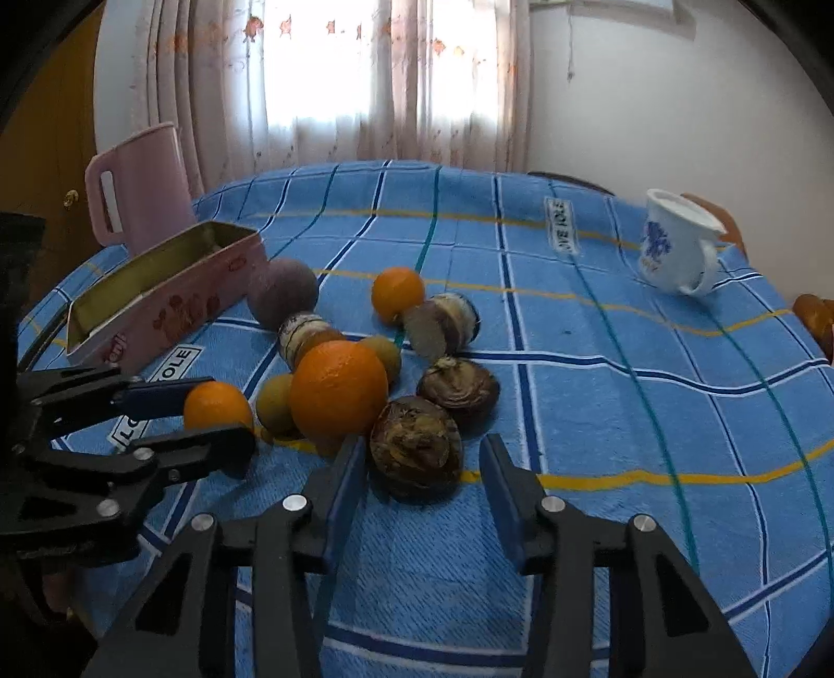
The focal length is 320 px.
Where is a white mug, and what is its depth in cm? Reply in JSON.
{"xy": [678, 257], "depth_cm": 23.5}
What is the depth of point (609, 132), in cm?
152.9
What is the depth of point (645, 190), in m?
1.597
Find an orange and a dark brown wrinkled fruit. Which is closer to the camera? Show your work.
Orange: at (397, 288), depth ≈ 19.8 cm
Dark brown wrinkled fruit: at (415, 441), depth ≈ 11.1 cm
Depths: 11.1 < 19.8
Answer: dark brown wrinkled fruit
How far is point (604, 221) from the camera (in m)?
0.326
